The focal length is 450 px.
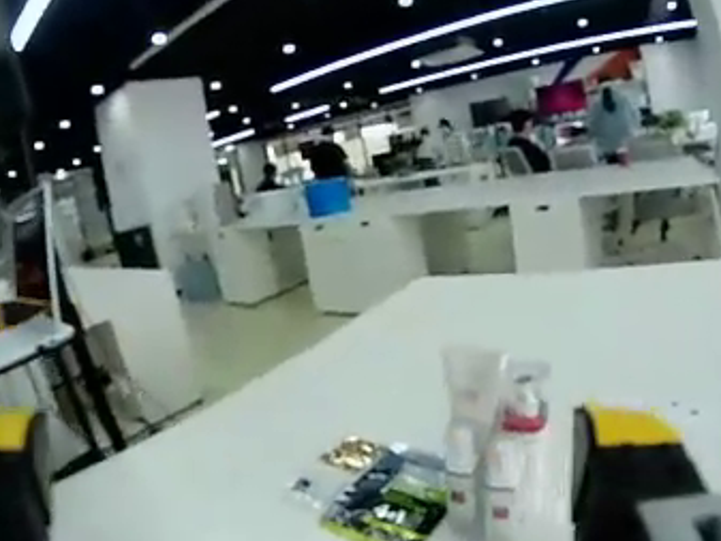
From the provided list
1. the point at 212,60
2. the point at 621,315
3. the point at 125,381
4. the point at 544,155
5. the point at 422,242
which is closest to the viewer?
the point at 621,315

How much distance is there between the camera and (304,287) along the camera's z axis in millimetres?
4182

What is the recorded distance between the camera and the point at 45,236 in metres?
0.590

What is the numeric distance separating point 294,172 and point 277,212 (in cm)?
142.0

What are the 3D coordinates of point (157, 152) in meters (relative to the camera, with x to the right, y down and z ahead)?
(-1.990, -1.134, 3.972)

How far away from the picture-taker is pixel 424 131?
5224mm

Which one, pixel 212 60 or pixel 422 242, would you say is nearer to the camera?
pixel 422 242

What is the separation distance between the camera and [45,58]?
3.112m

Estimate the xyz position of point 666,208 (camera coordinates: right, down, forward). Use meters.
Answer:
(2.207, -0.362, 2.646)

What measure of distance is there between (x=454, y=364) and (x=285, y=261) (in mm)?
3698

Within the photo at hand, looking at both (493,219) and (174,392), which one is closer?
(174,392)

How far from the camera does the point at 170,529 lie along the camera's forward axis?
16.30 inches

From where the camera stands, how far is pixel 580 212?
216.6cm

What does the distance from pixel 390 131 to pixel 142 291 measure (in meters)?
3.920

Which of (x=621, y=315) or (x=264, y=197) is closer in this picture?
(x=621, y=315)

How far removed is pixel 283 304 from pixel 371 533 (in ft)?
11.397

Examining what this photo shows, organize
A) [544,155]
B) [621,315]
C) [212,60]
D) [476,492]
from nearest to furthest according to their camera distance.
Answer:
1. [476,492]
2. [621,315]
3. [544,155]
4. [212,60]

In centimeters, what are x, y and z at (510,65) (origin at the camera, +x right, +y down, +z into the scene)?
(203.2, -261.2, 520.7)

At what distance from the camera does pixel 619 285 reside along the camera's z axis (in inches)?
33.91

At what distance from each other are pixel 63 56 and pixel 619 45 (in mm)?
6631

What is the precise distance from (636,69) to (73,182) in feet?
23.473

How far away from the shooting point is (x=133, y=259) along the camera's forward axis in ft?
13.556

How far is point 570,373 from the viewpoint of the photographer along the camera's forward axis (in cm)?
60.2
